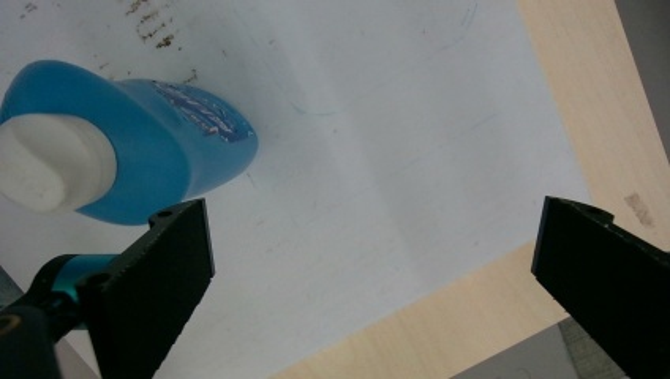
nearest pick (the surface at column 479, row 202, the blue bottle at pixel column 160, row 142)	the blue bottle at pixel column 160, row 142
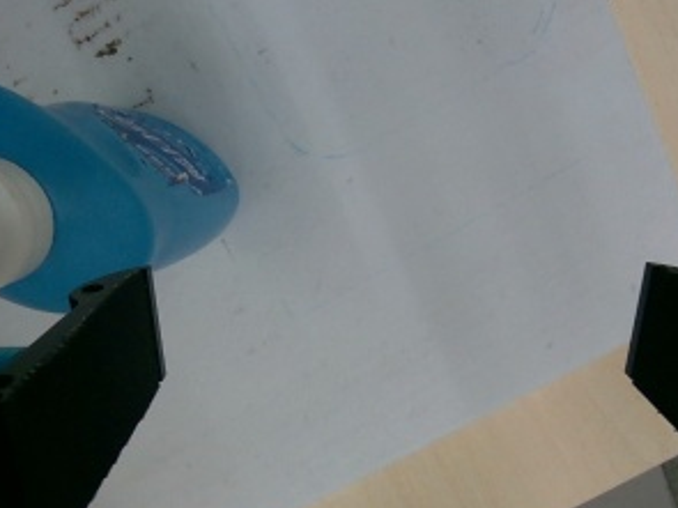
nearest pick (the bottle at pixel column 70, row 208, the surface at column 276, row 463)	the bottle at pixel column 70, row 208
